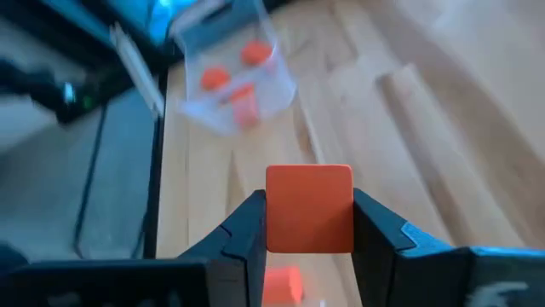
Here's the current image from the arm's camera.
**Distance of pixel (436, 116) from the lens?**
27.2 cm

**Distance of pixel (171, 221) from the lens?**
35.8 cm

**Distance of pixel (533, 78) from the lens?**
25.0 cm

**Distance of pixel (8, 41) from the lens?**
53.1 cm

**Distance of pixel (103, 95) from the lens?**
56.4 cm

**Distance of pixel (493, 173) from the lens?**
23.1 cm

